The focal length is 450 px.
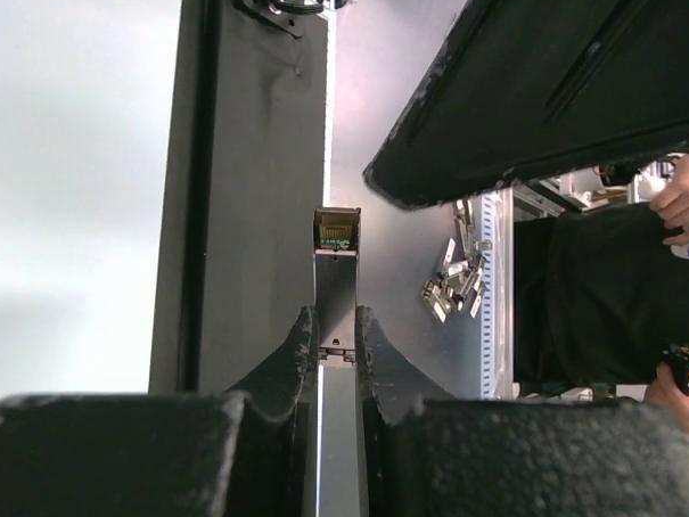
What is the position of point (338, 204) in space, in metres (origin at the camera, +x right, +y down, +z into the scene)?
(-0.006, -0.054, 0.451)

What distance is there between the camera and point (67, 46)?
273 mm

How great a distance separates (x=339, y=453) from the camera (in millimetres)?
436

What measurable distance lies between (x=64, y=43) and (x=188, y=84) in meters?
0.082

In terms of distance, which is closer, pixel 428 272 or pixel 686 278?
pixel 428 272

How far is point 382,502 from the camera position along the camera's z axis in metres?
0.065

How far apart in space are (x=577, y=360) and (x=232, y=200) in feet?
2.792

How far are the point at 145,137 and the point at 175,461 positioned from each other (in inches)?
12.53

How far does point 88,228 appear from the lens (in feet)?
0.906

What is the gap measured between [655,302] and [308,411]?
934 mm

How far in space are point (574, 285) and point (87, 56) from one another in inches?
37.54

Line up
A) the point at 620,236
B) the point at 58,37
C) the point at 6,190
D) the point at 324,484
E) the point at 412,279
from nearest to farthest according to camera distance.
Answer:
the point at 6,190
the point at 58,37
the point at 324,484
the point at 412,279
the point at 620,236

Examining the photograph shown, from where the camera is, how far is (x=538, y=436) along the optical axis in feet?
0.105

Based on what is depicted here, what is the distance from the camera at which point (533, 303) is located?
1026 millimetres

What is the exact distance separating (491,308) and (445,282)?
155mm

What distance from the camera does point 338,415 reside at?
0.437 metres

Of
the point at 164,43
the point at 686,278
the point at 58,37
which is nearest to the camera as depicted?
the point at 58,37

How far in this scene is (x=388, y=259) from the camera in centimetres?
50.9

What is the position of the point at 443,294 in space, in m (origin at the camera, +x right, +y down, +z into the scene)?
(0.130, 0.047, 0.585)

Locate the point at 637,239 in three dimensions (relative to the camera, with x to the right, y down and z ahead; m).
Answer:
(0.578, -0.037, 0.872)

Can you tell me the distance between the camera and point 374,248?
1.610ft

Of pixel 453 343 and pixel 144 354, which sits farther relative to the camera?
pixel 453 343

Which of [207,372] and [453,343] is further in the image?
[453,343]
